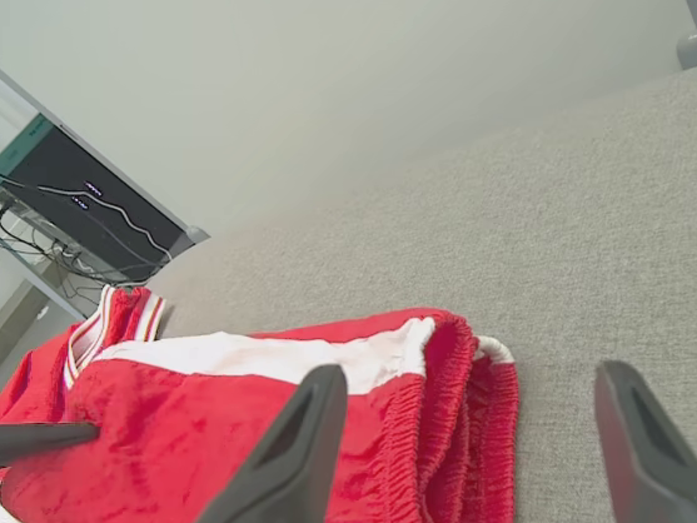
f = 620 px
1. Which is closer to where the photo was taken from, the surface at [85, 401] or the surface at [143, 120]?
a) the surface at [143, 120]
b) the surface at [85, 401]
b) the surface at [85, 401]
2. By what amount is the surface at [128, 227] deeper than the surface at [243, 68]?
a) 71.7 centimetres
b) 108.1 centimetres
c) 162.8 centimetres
a) 71.7 centimetres
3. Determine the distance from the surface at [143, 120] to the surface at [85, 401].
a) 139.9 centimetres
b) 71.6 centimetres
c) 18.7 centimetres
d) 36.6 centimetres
b) 71.6 centimetres
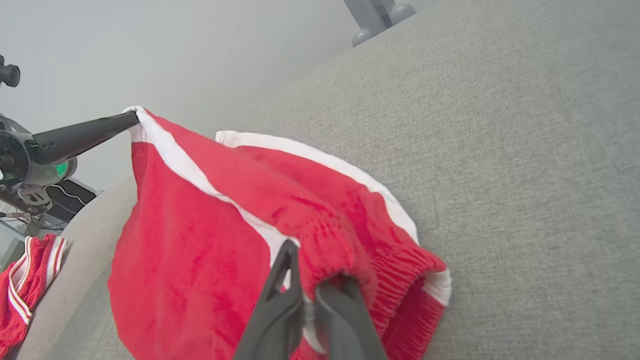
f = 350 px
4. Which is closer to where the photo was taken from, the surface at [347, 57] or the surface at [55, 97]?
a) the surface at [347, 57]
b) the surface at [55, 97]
a) the surface at [347, 57]
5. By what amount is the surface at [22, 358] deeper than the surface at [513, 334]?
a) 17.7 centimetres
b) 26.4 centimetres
b) 26.4 centimetres
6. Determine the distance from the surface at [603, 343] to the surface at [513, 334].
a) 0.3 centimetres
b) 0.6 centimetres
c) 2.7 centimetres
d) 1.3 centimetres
c) 2.7 centimetres
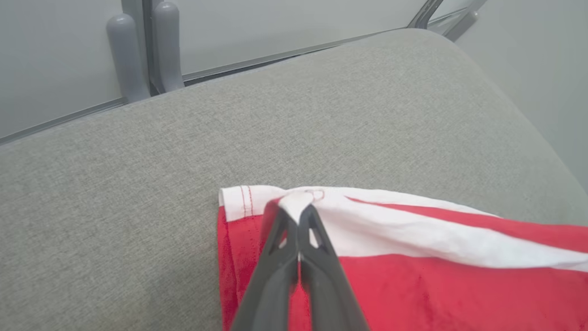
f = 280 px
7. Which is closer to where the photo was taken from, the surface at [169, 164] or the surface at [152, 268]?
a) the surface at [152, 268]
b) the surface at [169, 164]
a) the surface at [152, 268]
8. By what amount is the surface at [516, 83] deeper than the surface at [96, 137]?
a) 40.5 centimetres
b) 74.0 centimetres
b) 74.0 centimetres
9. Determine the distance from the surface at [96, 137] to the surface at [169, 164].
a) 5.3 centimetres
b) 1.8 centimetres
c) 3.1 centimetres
a) 5.3 centimetres
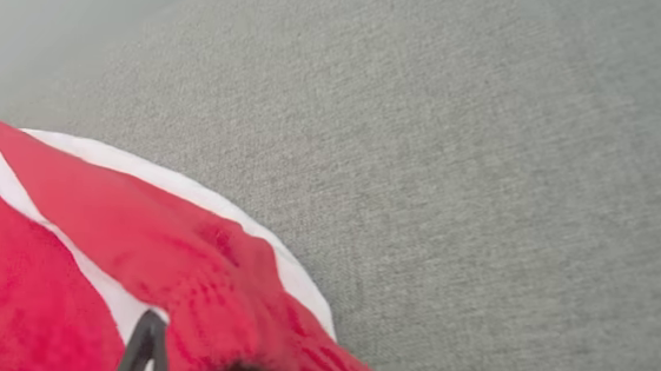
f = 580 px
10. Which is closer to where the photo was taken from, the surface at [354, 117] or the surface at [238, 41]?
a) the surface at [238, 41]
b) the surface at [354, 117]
b) the surface at [354, 117]
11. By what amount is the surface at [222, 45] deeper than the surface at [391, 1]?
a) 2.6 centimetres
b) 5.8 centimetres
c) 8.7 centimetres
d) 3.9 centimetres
d) 3.9 centimetres
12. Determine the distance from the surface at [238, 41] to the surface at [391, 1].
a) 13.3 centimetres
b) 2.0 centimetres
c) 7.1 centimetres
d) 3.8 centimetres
c) 7.1 centimetres
